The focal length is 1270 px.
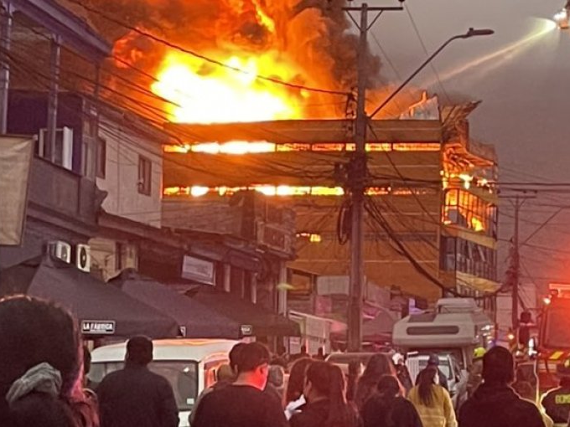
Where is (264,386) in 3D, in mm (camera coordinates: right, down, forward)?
(-128, 1082, 7964)

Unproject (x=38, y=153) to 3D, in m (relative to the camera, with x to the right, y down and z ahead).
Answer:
(-4.71, -1.14, 24.26)

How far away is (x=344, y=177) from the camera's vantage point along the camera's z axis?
29601 millimetres

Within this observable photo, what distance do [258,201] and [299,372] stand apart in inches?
1128

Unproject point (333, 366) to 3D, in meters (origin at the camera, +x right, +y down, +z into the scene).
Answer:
(0.31, 0.99, 8.23)

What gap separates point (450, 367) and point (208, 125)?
51.4m

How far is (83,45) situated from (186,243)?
25.2ft

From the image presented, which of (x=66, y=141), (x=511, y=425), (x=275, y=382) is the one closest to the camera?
(x=511, y=425)

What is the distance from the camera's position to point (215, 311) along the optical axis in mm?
25842

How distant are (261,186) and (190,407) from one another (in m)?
64.5

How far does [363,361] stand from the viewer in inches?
922

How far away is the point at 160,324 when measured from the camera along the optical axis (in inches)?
738

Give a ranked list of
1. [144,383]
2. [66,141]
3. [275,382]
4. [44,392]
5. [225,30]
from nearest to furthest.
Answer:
[44,392] < [144,383] < [275,382] < [66,141] < [225,30]

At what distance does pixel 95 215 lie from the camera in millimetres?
26399

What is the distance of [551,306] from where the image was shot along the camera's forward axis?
21395mm

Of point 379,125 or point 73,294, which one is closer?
point 73,294

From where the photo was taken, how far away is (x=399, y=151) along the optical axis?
7986 centimetres

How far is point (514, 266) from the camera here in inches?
2440

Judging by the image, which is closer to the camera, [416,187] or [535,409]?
[535,409]

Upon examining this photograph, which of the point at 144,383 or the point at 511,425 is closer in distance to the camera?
the point at 511,425

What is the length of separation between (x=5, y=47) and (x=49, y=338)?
674 inches

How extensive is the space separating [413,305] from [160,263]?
117 ft

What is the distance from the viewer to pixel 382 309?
184 feet
